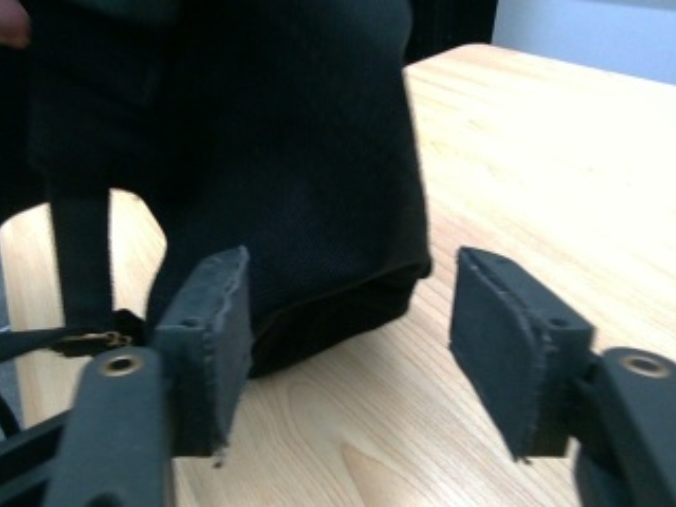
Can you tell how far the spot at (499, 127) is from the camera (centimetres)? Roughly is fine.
From the lens, the spot at (499, 127) is about 42 centimetres away.
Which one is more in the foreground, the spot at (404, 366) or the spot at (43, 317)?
Depth-wise, of the spot at (404, 366) and the spot at (43, 317), the nearer is the spot at (404, 366).
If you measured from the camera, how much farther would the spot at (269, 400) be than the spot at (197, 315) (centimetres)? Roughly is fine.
Along the optical axis, the spot at (269, 400) is offset behind the spot at (197, 315) by 15 centimetres.
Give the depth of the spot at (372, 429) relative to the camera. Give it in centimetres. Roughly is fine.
The distance between the lens and the spot at (372, 429) is 21 centimetres.
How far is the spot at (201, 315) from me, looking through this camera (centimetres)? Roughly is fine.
From the viewpoint of this photo, the spot at (201, 315) is 7 centimetres away.
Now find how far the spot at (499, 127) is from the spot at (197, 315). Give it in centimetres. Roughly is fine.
A straight line from the spot at (197, 315) to the spot at (499, 127) would be 41 centimetres long.
